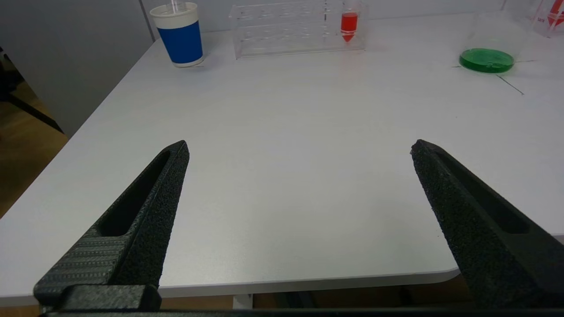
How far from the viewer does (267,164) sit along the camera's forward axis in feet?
1.02

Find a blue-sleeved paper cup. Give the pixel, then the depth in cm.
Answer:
(179, 33), 47.6 cm

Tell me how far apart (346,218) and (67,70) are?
907 mm

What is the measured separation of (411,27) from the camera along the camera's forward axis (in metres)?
0.60

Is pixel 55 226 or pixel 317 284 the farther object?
pixel 55 226

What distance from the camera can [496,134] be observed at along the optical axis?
0.32 meters

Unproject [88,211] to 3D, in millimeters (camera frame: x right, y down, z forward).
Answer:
(-188, 54, 278)

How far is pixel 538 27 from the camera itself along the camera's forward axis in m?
0.54

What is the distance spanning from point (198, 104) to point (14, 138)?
83.05 inches

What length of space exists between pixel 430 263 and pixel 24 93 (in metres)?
2.96

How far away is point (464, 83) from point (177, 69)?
0.47 meters

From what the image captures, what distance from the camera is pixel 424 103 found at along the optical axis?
37.8 centimetres

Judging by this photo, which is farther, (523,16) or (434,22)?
(434,22)

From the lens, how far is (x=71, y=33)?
718 mm

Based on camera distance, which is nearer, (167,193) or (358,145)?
(167,193)

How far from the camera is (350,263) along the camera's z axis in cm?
21.9

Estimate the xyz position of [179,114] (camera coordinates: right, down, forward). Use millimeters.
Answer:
(-139, -59, 399)

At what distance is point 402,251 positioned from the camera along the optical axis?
223 mm

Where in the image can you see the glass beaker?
[487,55]
